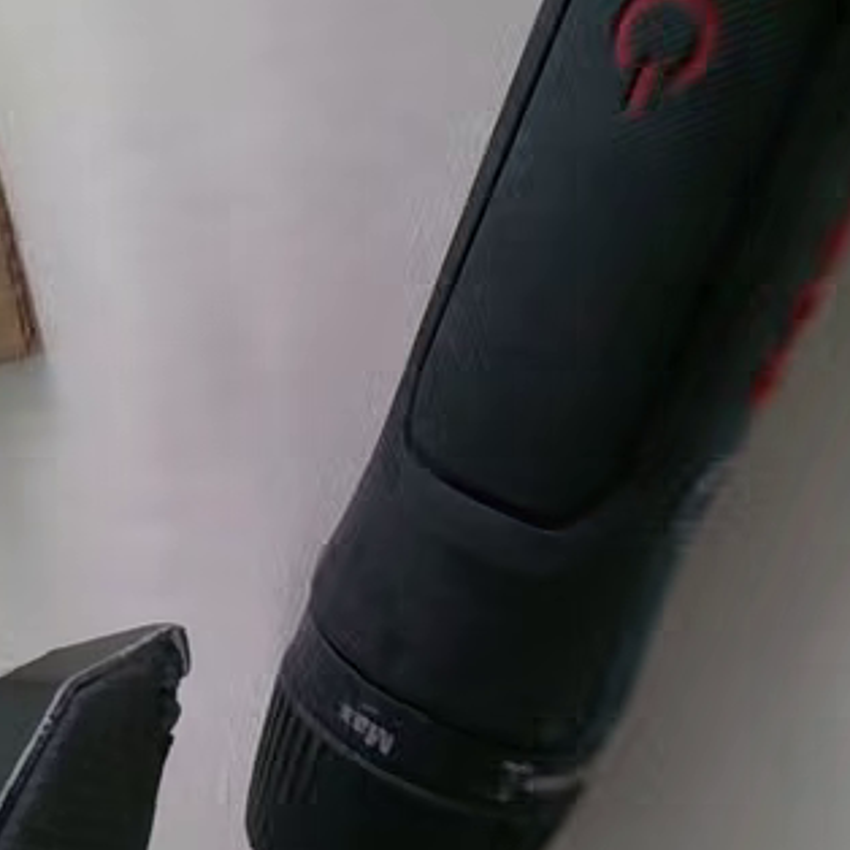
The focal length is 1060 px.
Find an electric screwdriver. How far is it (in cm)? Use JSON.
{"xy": [713, 98], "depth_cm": 9.2}
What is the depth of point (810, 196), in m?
0.095
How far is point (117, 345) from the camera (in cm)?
14.7
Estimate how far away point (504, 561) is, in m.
0.108
